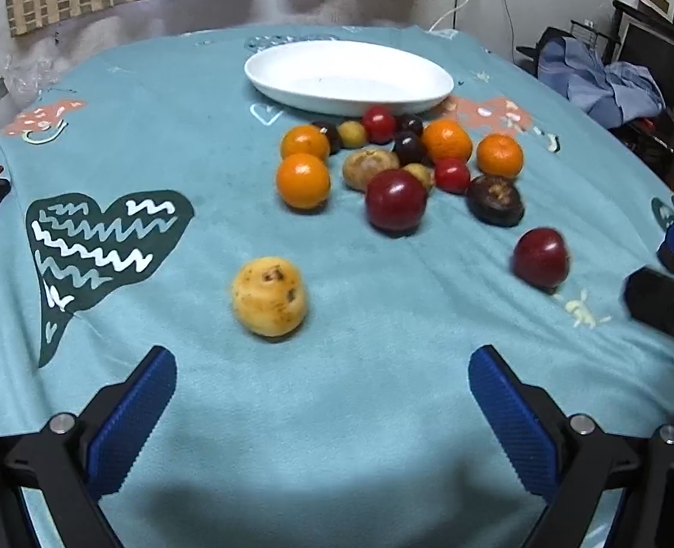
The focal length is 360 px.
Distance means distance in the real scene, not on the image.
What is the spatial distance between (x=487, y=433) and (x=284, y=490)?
0.090 metres

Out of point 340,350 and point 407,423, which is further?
point 340,350

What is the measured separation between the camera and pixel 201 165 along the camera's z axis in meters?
0.277

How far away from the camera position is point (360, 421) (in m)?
0.151

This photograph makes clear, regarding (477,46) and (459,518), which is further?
(477,46)

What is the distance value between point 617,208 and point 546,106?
0.245 m

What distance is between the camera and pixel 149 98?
14.54 inches

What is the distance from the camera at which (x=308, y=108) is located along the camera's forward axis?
0.332 m

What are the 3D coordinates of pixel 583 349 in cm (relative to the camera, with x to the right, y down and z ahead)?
(14.6, 4.7, 17.4)

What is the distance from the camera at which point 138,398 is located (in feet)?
0.263

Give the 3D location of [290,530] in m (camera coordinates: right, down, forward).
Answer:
(-0.017, 0.104, 0.118)

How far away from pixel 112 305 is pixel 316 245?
131mm

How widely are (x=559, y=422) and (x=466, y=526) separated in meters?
0.082

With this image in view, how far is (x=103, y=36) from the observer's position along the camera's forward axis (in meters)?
0.861

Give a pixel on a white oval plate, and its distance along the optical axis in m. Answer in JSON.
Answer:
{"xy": [351, 77], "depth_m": 0.431}

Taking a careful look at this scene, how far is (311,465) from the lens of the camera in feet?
0.449

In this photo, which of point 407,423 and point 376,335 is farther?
point 376,335

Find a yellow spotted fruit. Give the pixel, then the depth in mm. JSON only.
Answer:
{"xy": [270, 296], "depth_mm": 164}

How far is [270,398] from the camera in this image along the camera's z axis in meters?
0.156

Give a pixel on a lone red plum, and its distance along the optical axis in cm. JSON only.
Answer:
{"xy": [542, 260], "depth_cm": 19.5}
